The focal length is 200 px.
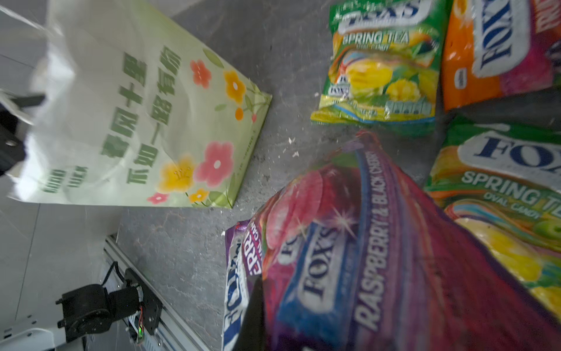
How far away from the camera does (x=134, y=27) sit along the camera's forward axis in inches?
7.15

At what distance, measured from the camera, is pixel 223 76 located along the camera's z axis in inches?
10.02

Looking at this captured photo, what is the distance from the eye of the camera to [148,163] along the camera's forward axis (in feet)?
0.731

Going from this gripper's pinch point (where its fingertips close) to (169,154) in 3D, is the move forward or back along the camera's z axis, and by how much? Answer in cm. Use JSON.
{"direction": "forward", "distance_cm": 13.8}

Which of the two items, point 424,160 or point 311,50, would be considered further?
point 311,50

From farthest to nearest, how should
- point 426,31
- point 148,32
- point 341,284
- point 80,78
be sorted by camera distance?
point 426,31, point 148,32, point 80,78, point 341,284

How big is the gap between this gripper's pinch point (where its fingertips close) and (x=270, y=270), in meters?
0.021

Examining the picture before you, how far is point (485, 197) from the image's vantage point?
159 millimetres

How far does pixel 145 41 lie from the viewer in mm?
189

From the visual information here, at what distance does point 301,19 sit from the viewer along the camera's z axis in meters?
0.334

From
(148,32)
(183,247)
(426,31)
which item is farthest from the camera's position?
(183,247)

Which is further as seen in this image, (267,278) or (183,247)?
(183,247)

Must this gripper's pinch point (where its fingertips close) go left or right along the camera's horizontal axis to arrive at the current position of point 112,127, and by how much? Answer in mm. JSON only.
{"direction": "left", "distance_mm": 149}

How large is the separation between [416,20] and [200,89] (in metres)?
0.253

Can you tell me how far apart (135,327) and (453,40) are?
0.796 metres

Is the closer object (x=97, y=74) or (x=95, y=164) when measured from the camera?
(x=97, y=74)

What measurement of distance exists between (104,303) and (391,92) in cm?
62.7

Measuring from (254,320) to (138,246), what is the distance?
62.9 centimetres

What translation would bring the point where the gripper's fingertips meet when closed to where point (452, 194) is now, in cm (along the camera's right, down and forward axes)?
(16.7, -3.5, 8.1)

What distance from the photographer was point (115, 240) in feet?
2.144

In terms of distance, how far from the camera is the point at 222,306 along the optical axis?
0.355 metres

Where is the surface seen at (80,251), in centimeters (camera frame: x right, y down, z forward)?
(-62.5, 23.8, 65.2)

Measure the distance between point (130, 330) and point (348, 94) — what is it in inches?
28.40

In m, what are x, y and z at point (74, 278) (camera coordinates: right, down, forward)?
(-0.644, 0.321, 0.651)

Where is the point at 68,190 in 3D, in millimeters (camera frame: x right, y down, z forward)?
(-202, 14, 198)

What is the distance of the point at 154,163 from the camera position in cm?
22.7

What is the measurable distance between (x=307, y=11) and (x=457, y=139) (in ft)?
0.946
